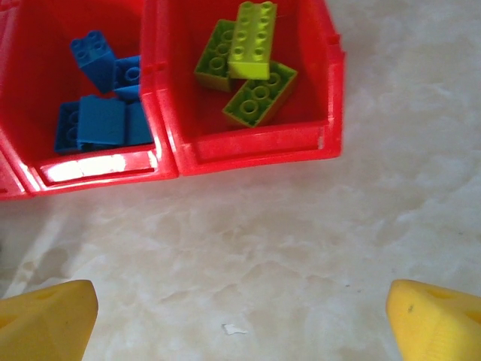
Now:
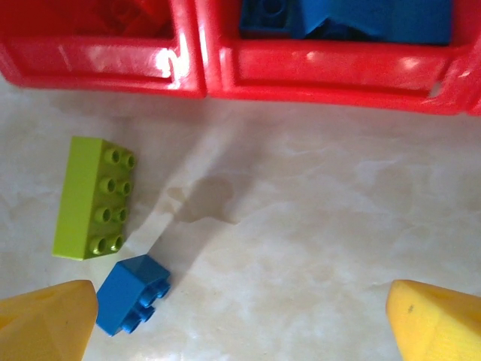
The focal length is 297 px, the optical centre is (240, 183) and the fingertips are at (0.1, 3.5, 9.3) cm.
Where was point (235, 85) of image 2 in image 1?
[47, 186]
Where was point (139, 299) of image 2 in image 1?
out of view
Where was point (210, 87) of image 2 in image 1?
[32, 190]
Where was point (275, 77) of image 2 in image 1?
[71, 176]
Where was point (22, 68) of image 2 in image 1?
out of view
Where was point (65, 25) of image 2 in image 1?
out of view
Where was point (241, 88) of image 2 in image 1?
[51, 187]
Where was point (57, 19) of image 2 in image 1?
out of view
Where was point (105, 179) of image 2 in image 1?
out of view
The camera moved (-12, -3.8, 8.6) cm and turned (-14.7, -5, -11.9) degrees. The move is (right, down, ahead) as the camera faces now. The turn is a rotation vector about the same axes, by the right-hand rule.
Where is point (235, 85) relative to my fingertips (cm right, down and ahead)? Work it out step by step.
Match in image 1: (47, 186)
Lens distortion: small
Without the rotation = (47, 186) rotated by (14.7, 5, 11.9) degrees = (85, 73)
Parallax in x = 85 - 235 = -150 px
Pixels from centre = 85 - 240 = -155 px
Depth = (focal length · move right - pixels from centre · move ahead) / parallax = (297 · (-12) - (-155) · 8.6) / (-150) = (-3564 - (-1333)) / (-150) = -2231 / (-150) = 14.9 cm
Right of the camera = (x - centre x) · depth / focal length = (235 - 240) · 14.9 / 297 = -0.3 cm
Down from the camera = (y - centre y) · depth / focal length = (85 - 183) · 14.9 / 297 = -4.9 cm
From the fingertips = (right, down, depth) - fingertips = (-0.3, -4.9, 14.9) - (0.1, 3.5, 9.3) = (-0.4, -8.4, 5.6) cm
Between the fingers? no
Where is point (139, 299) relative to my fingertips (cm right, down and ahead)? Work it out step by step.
Match in image 1: out of view, so can't triangulate
Depth by eye ≈ 14.4 cm
Right of the camera = (x - centre x) · depth / focal length = (139 - 240) · 14.4 / 297 = -4.9 cm
Down from the camera = (y - centre y) · depth / focal length = (299 - 183) · 14.4 / 297 = 5.6 cm
From the fingertips = (right, down, depth) - fingertips = (-4.9, 5.6, 14.4) - (0.1, 3.5, 9.3) = (-5.0, 2.1, 5.1) cm
Between the fingers? no
